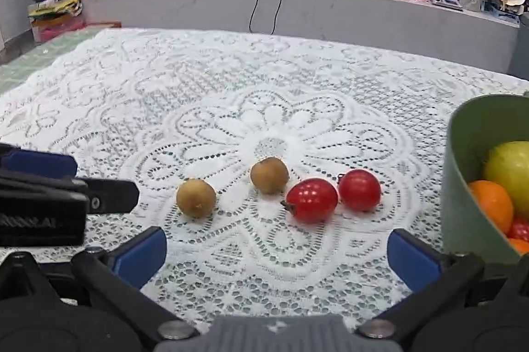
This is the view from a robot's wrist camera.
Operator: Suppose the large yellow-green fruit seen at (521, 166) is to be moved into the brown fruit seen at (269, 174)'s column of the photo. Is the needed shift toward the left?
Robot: Yes
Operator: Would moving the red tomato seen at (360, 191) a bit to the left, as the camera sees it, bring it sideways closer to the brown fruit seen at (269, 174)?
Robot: Yes
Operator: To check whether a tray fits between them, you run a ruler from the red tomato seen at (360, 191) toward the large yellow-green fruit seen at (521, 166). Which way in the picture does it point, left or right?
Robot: Right
